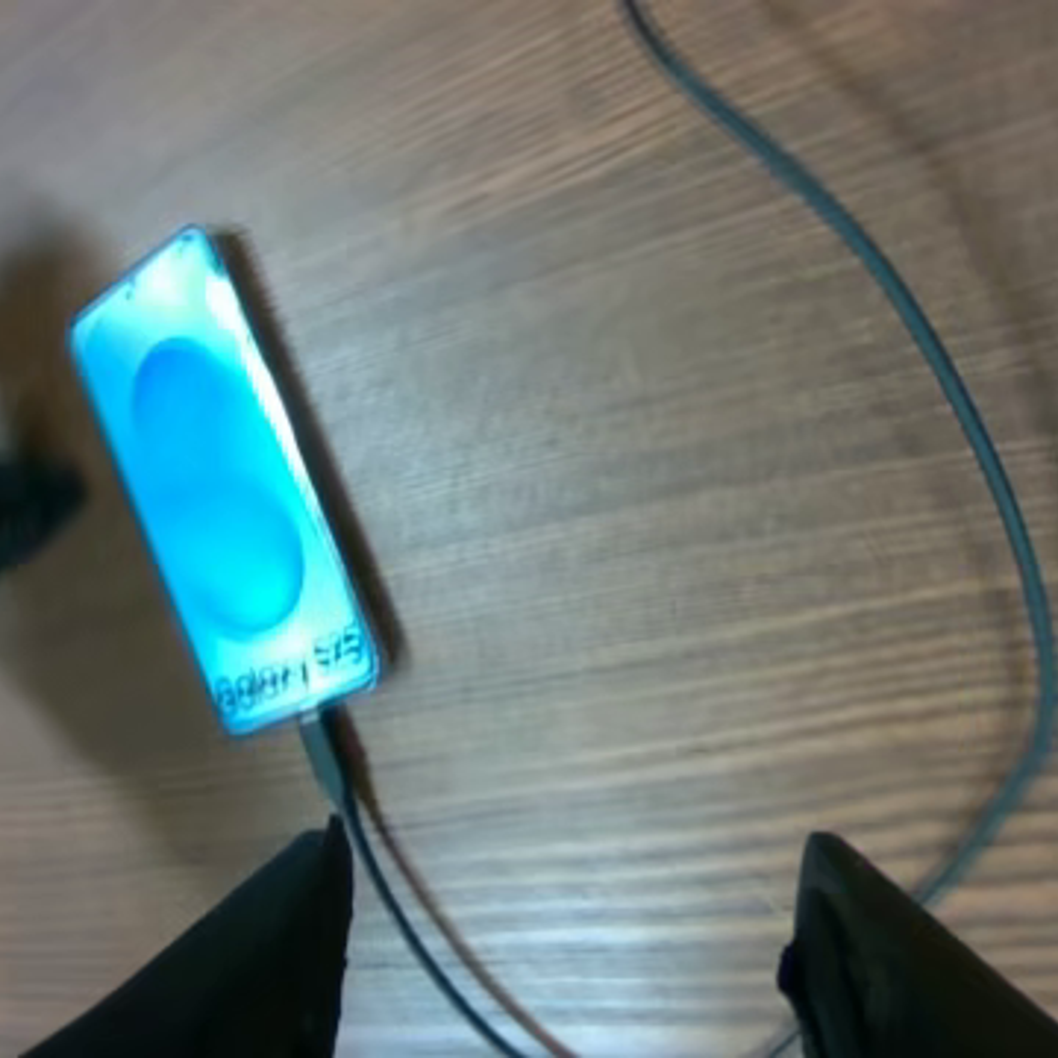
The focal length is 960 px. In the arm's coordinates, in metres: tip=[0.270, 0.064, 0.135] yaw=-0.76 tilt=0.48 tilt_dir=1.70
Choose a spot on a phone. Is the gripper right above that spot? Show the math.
Phone: pixel (166, 351)
Spot straight below the gripper: (806, 599)
Gap right in the image ≈ -0.192 m
Gap up in the image ≈ 0.061 m
Image right, in the arm's axes = (cos(yaw), sin(yaw)) = (cos(-0.76), sin(-0.76)) = (0.725, -0.689)
Image up, in the arm's axes = (-sin(yaw), cos(yaw)) = (0.689, 0.725)
Move = gap right × image right + gap up × image up = -0.192 × (0.725, -0.689) + 0.061 × (0.689, 0.725) = (-0.097, 0.177) m
Goal = tip + move = (0.270, 0.064) + (-0.097, 0.177) = (0.173, 0.241) m
Length of the move = √((-0.097)² + 0.177²) = 0.202 m
Lined up (within 0.02 m)? 0.202 ≥ 0.02, so no
